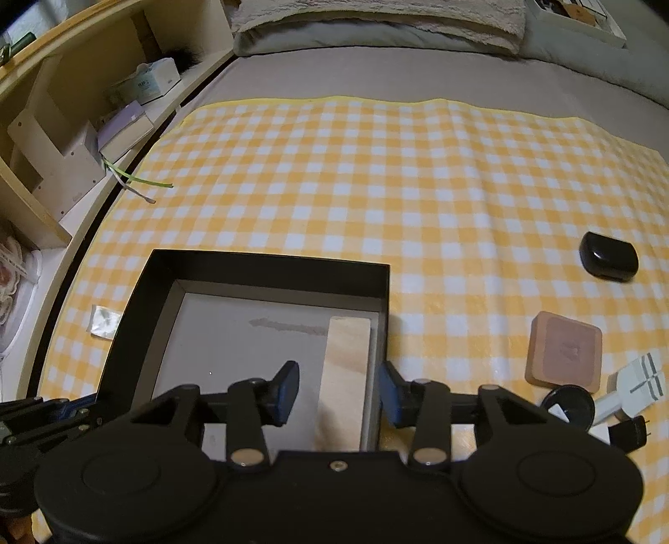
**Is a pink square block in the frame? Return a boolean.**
True

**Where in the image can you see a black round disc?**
(x=568, y=407)

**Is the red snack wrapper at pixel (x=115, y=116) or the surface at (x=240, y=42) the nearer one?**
I can't answer that: there isn't a red snack wrapper in the photo.

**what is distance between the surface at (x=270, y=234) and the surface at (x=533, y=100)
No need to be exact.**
~53 cm

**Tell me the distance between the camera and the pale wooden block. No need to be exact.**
The pale wooden block sits about 22 cm away.

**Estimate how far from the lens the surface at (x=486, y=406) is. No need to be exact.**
Depth: 8 cm.

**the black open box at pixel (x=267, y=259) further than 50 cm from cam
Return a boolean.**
False

